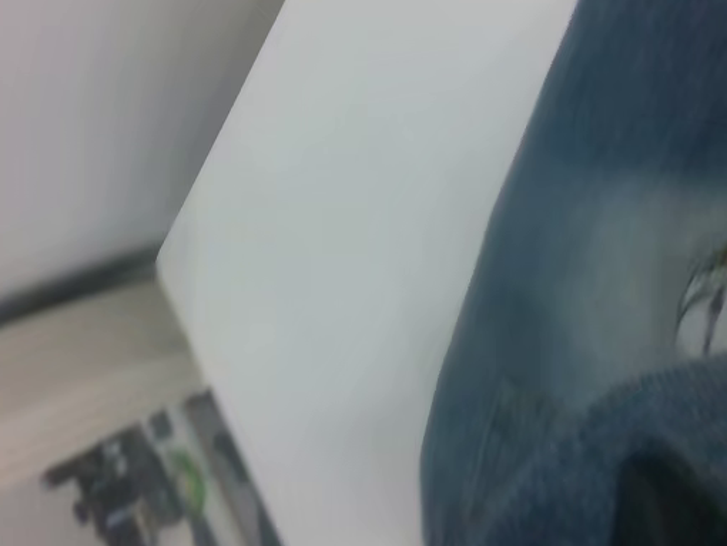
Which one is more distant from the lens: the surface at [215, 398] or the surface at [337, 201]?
surface at [215, 398]
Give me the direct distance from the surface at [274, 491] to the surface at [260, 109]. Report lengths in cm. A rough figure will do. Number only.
40
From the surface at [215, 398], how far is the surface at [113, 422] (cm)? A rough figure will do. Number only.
14
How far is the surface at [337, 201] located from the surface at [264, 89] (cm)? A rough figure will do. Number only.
9
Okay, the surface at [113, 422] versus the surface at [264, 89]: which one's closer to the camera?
surface at [264, 89]
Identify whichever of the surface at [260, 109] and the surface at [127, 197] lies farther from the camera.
surface at [127, 197]
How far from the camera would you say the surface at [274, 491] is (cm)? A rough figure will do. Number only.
78
